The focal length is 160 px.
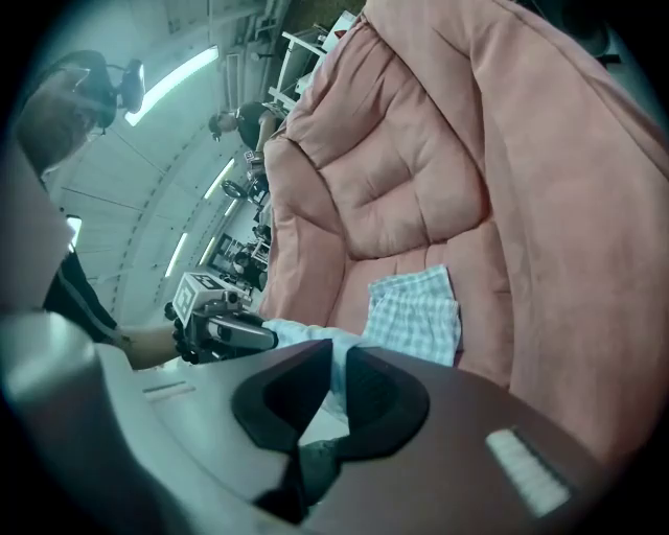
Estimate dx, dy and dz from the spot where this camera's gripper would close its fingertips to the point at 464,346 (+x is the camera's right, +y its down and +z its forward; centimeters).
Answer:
(17.7, 6.1, 5.6)

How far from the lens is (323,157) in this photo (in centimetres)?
40.1

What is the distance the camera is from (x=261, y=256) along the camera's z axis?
4.66 meters

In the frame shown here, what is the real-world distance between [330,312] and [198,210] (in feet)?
16.78

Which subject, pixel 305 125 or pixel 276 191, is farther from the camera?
pixel 276 191

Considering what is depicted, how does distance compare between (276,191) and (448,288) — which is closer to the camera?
(448,288)

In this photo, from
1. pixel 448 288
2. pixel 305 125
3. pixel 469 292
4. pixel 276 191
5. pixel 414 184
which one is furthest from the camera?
pixel 276 191

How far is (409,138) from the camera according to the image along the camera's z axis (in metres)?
0.25

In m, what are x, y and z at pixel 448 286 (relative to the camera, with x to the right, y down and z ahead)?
(0.182, 0.041, 0.227)

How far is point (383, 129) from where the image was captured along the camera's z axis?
0.29 metres

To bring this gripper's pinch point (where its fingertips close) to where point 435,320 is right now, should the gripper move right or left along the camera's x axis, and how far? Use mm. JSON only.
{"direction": "right", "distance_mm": 159}

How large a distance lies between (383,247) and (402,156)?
218mm

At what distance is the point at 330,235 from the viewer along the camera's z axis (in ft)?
1.49

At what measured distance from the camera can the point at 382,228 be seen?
384 mm

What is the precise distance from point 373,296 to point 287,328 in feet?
0.69

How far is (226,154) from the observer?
3020 millimetres

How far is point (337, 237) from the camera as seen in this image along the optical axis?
45.9cm

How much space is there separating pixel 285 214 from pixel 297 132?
10.02 inches

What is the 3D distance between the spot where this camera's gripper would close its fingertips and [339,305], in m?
0.30

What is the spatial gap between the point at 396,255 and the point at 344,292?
167 millimetres

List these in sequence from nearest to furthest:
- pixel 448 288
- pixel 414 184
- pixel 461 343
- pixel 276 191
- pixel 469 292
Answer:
1. pixel 461 343
2. pixel 469 292
3. pixel 448 288
4. pixel 414 184
5. pixel 276 191

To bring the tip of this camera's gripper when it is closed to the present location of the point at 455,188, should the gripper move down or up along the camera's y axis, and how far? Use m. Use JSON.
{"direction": "up", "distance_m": 0.180}

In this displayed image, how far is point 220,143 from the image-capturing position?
251.9 centimetres

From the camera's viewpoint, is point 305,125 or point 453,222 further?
point 305,125

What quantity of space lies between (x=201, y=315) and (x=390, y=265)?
39.3cm

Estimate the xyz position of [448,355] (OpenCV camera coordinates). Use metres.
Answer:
(0.149, 0.127, 0.168)

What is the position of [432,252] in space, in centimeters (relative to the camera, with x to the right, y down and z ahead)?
(20.1, -2.0, 30.7)
